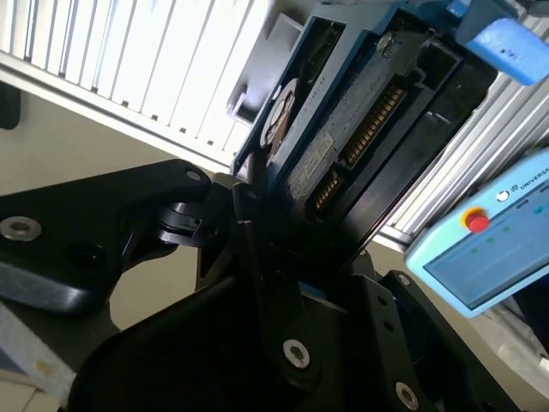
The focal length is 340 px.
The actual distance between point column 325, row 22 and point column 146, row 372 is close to 15.7 cm.
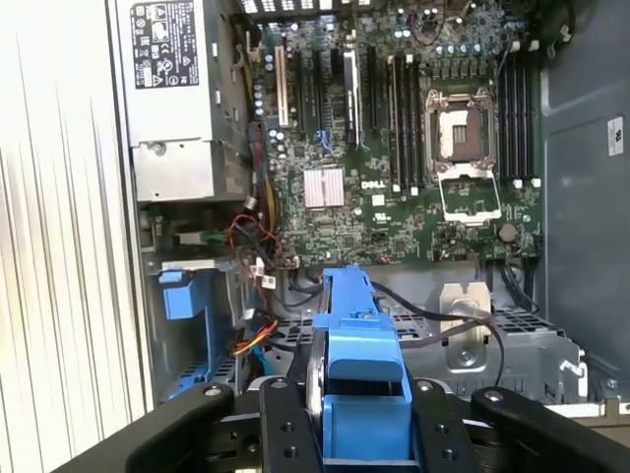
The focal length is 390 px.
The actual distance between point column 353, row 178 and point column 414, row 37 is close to 16.7 cm.
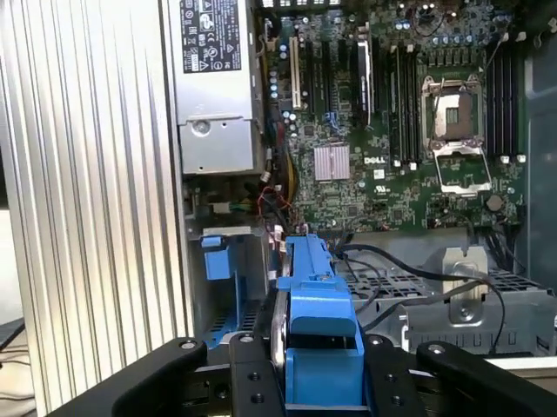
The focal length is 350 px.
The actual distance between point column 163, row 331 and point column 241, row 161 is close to 31.9 cm.
